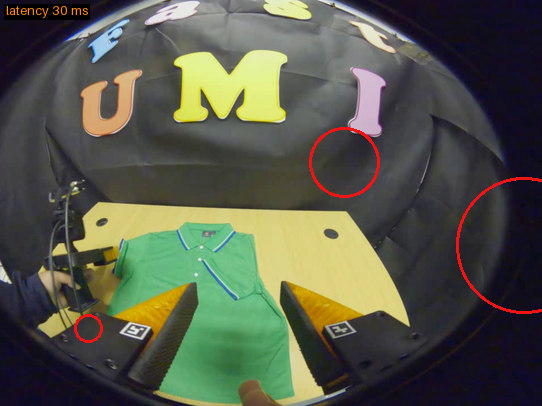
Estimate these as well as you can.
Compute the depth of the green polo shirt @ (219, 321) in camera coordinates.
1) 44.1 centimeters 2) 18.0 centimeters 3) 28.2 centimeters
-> 3
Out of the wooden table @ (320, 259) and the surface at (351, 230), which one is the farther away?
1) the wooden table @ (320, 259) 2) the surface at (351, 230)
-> 2
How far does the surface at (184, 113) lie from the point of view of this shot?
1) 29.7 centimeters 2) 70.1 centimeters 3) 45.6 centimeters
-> 3
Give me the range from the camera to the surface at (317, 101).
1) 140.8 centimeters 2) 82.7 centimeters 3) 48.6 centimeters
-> 3
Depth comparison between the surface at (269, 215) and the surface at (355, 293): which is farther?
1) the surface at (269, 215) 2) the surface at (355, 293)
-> 1
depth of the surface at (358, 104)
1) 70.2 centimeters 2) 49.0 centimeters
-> 2
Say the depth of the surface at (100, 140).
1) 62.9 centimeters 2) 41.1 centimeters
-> 2
